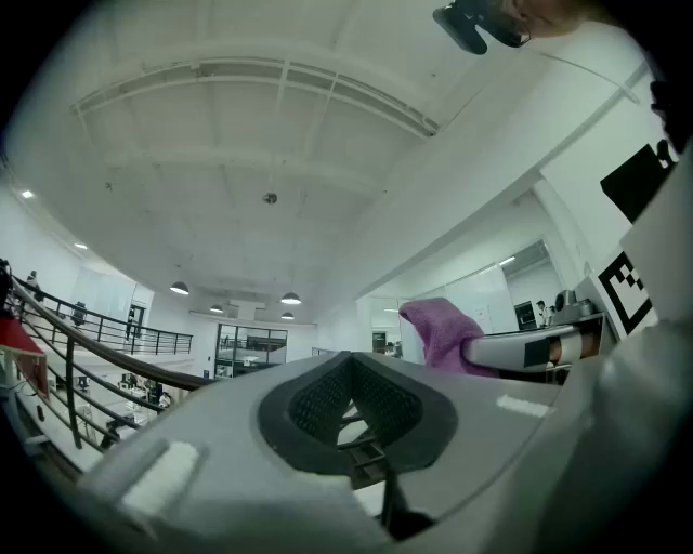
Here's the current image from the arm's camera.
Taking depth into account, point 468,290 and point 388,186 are 2.5 metres apart.
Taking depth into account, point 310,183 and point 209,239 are 3.2 metres apart.
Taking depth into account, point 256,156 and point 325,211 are 1.6 metres apart.
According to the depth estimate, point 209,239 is 3.5 metres from the camera.
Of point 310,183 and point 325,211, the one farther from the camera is point 325,211.
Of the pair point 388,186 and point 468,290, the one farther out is point 468,290.
